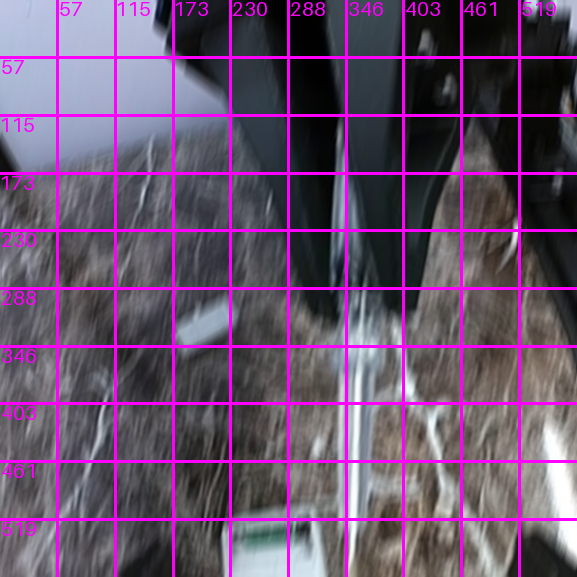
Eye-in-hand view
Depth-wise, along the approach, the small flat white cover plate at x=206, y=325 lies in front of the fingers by 27.9 cm.
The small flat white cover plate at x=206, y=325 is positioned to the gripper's left.
